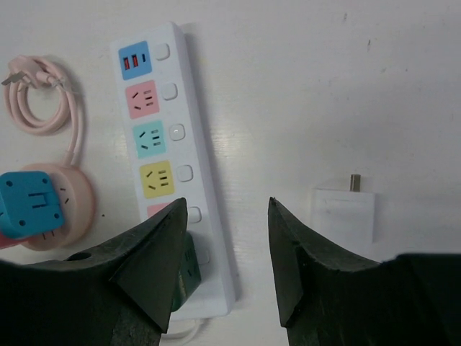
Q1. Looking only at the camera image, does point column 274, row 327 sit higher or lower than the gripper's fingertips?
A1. lower

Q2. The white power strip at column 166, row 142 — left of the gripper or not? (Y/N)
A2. Y

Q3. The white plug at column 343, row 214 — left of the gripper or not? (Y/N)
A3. N

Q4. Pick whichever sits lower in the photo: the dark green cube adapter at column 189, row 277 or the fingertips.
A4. the dark green cube adapter at column 189, row 277

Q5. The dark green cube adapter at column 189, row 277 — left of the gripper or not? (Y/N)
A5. Y

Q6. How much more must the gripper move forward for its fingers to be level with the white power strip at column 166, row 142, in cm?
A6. 12.3 cm

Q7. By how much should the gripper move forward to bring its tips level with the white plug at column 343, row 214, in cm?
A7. 5.1 cm

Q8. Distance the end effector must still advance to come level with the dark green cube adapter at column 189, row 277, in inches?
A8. 0.2 in

